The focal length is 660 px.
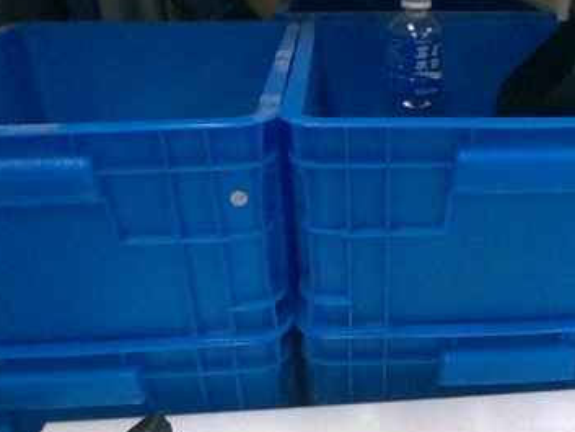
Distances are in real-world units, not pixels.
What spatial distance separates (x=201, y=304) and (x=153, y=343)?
45 millimetres

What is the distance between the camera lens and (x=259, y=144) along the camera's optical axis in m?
0.412

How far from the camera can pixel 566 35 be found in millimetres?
659

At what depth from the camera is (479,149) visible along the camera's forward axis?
400 mm

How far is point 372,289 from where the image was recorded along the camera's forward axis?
457 mm

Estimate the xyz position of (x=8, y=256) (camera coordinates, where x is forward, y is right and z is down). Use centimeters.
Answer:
(44.7, -17.3, 2.7)

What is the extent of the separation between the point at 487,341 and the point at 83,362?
29.0cm

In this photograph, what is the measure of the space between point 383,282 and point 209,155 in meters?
0.145

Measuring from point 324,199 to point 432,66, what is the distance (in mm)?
342

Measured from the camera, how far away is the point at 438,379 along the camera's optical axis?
1.542 feet

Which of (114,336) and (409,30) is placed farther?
(409,30)

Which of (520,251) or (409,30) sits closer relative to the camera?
(520,251)

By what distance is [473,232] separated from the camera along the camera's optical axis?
432 millimetres

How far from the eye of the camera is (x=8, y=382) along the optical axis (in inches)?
18.74

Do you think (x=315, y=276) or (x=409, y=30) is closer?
(x=315, y=276)

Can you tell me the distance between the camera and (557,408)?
44.6 centimetres

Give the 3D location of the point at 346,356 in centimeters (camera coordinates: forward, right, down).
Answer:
(48.1, 4.3, 10.4)

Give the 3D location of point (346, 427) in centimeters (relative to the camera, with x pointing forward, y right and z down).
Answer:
(45.1, 4.0, 14.9)

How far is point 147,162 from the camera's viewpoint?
0.416 m

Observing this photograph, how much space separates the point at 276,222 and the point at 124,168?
3.90 inches

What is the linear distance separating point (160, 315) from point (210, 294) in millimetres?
39
